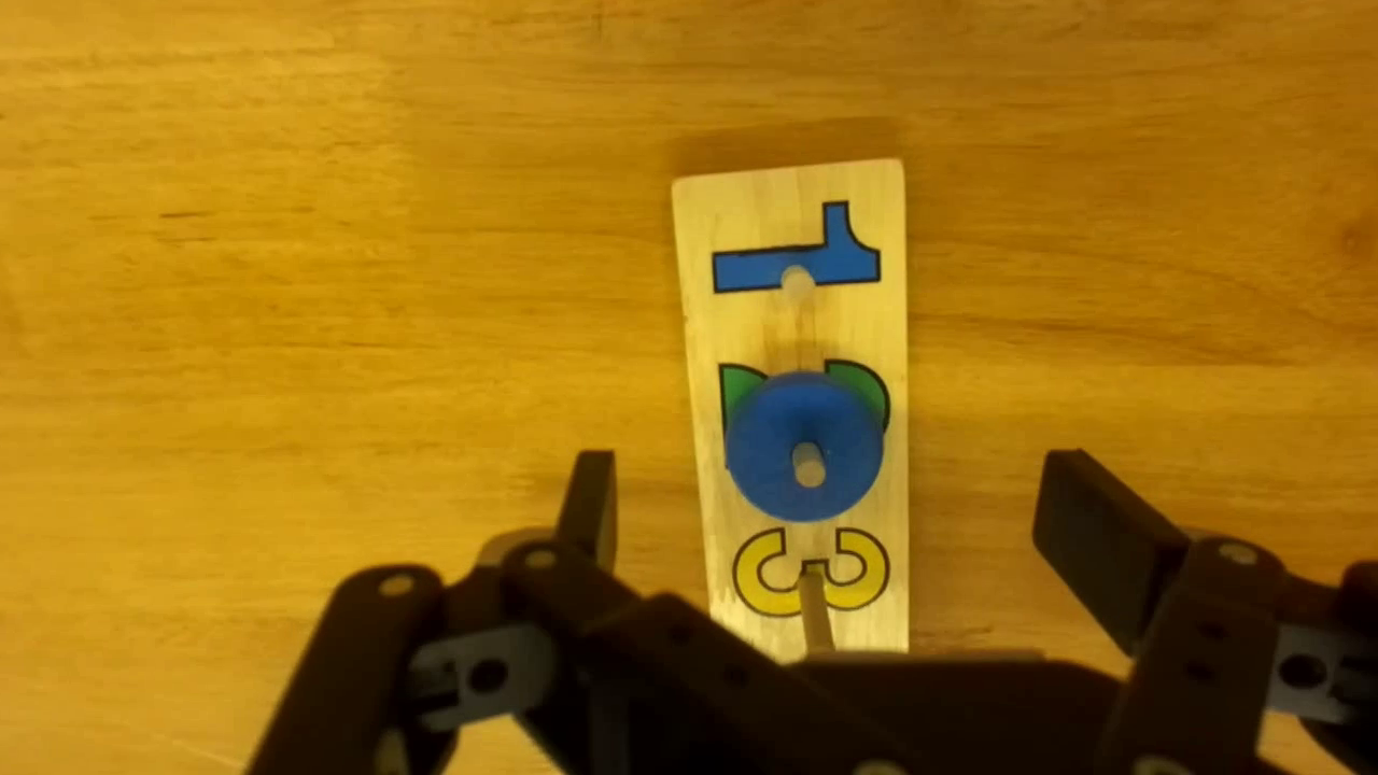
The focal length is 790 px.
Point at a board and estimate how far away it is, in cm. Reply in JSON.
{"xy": [768, 222], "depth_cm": 18.8}
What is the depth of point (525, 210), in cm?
19.5
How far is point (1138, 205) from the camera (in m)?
0.188
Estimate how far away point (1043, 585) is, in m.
0.218
